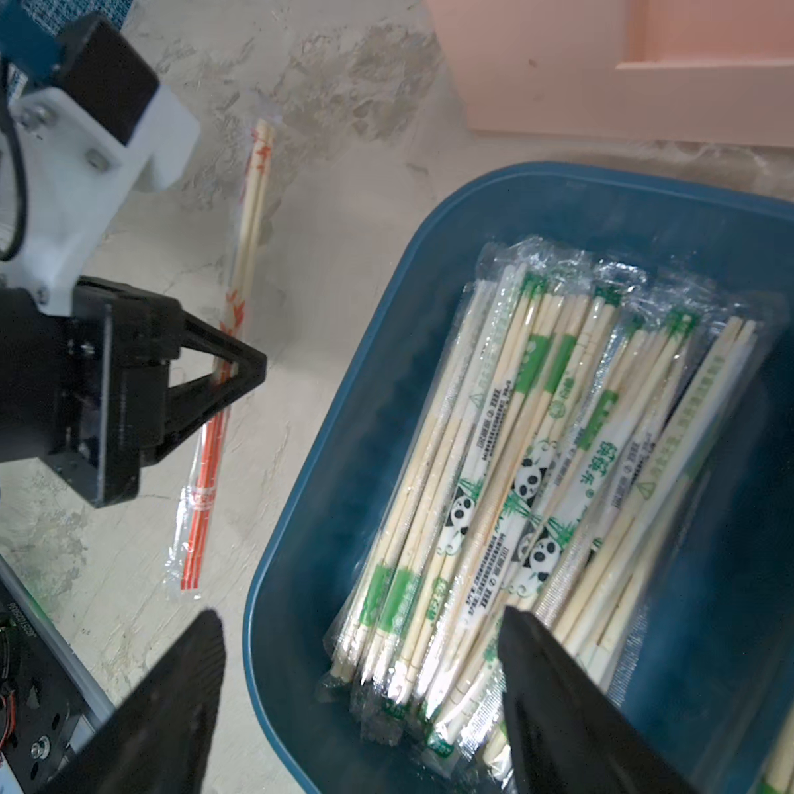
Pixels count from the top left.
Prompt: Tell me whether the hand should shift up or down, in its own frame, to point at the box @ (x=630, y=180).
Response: Move the gripper up.

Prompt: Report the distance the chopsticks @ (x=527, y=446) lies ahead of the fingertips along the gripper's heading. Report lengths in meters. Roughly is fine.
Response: About 0.11 meters, forward only.

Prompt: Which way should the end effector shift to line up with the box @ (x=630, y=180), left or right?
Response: Right for the box @ (x=630, y=180).

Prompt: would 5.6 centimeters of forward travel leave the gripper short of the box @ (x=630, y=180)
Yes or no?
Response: yes

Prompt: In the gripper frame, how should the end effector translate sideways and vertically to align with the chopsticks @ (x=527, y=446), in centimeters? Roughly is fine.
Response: Go 8 centimeters right and 3 centimeters down.

